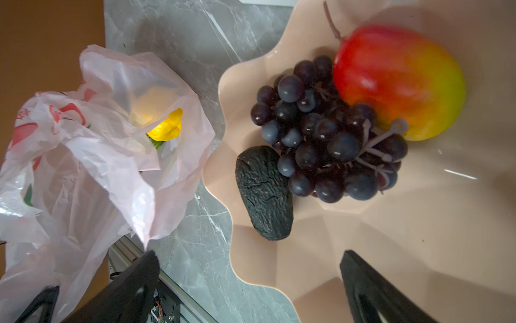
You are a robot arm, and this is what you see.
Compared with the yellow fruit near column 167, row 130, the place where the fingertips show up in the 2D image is lower.
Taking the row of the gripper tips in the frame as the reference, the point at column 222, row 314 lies below it.
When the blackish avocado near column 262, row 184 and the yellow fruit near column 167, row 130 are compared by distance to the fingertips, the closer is the blackish avocado.
